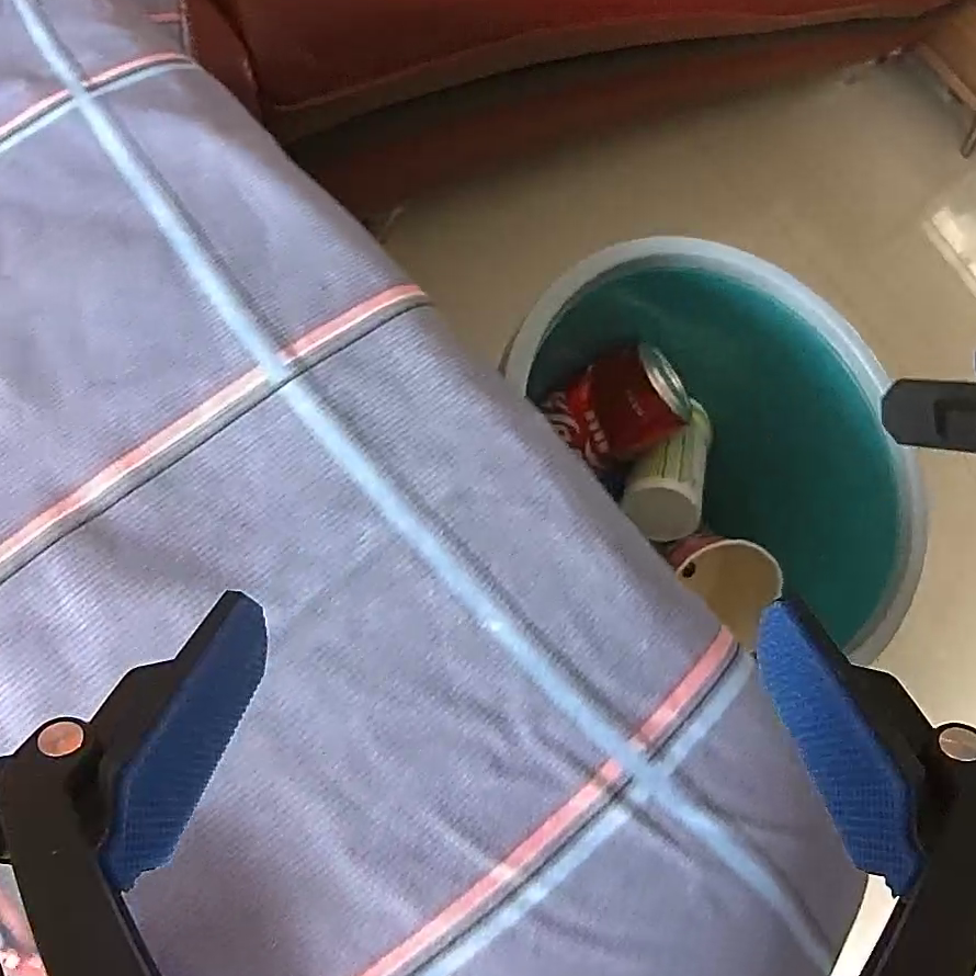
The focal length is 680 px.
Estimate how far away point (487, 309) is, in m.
0.793
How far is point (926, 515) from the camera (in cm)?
29.9
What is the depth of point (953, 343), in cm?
103.7
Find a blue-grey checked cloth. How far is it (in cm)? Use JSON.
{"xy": [18, 352], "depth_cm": 16.4}
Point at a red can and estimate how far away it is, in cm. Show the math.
Position in the image: (626, 401)
Edges: (591, 364), (647, 451)
Span in pixels = √((647 - 591)² + (451 - 364)²) = 103 px
Actual span ≈ 6.0 cm
Distance = focal length × actual span / span in pixels = 680 × 6.0 / 103 = 39.6 cm
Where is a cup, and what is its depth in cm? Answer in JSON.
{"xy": [664, 490], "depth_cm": 37.7}
